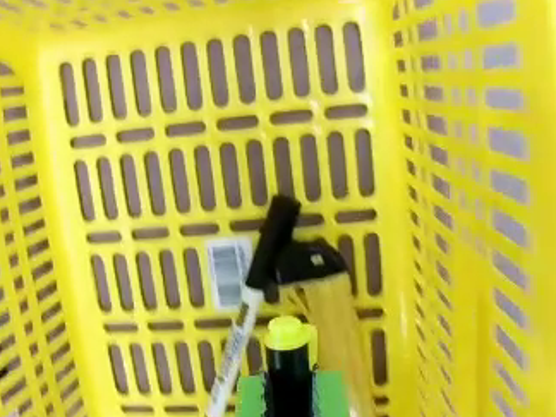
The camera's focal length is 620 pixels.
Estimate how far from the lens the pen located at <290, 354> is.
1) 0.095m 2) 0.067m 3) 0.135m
3

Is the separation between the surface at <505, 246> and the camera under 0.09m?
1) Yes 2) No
2

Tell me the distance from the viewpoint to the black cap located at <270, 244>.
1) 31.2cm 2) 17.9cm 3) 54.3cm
1

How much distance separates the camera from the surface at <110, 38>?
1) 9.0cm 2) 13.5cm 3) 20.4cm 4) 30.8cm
4

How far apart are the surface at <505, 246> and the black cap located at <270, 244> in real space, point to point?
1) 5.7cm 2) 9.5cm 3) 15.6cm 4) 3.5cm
3

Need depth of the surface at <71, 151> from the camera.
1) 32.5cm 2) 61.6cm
1

